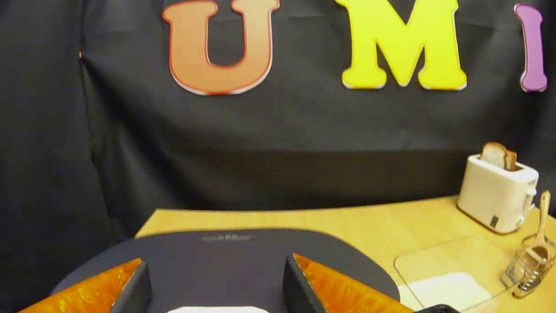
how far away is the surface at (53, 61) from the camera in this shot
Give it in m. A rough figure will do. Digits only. 0.55
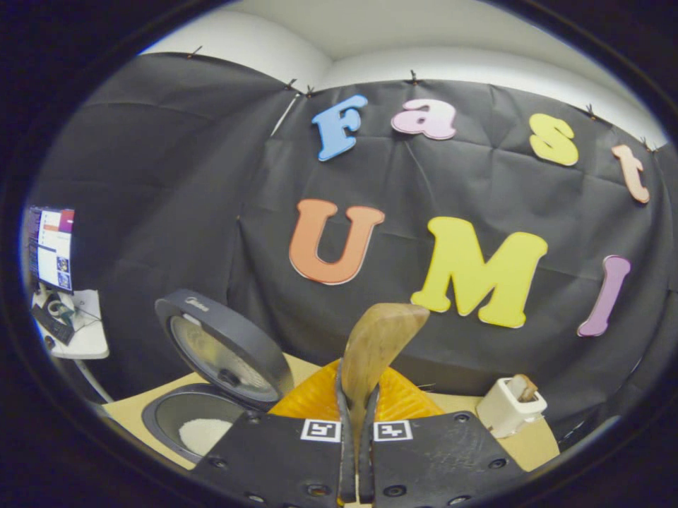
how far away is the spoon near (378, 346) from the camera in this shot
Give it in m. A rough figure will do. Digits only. 0.10
